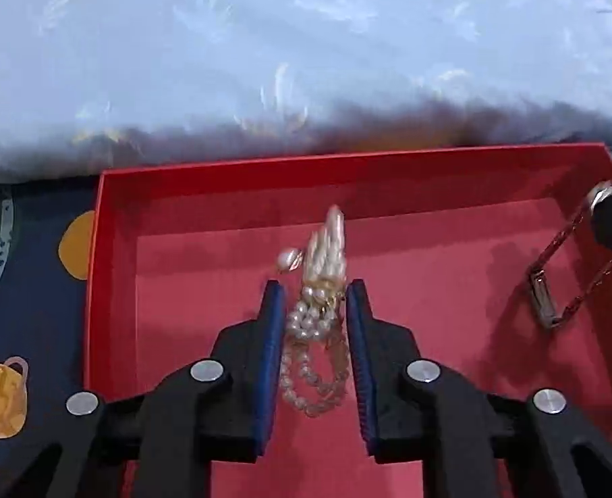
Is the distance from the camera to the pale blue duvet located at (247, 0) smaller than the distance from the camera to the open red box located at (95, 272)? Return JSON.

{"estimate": false}

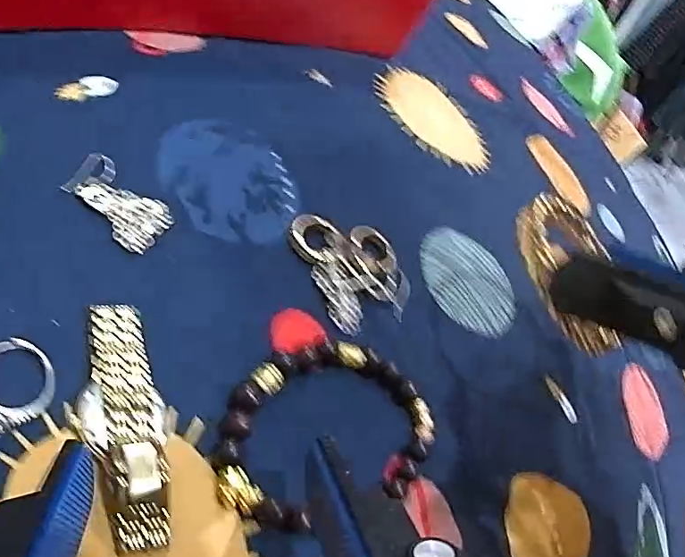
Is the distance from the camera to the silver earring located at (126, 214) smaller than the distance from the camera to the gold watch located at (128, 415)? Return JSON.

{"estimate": false}

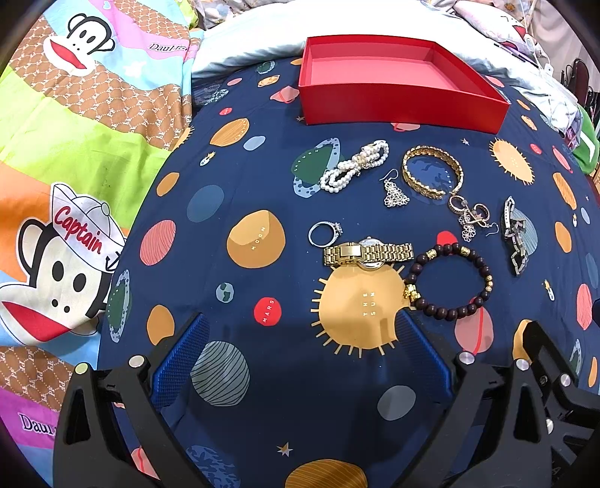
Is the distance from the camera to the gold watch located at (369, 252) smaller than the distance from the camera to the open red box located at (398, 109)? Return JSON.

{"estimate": true}

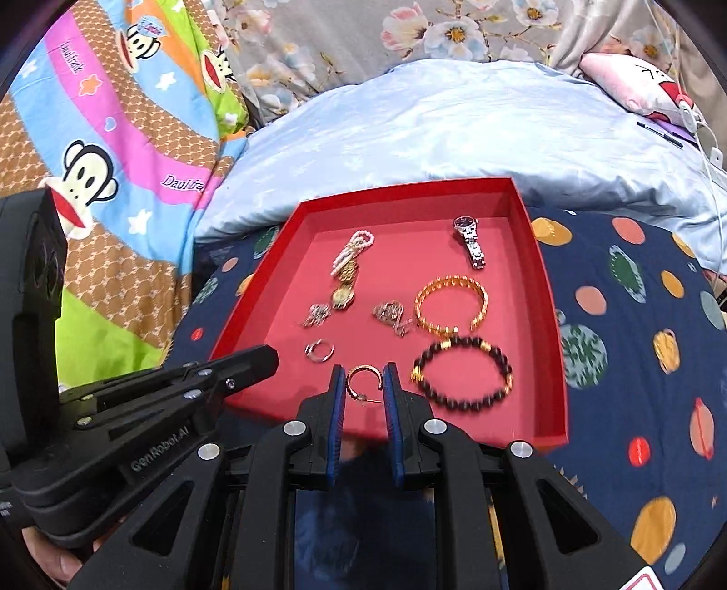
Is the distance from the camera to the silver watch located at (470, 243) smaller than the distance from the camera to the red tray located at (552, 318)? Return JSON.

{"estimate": false}

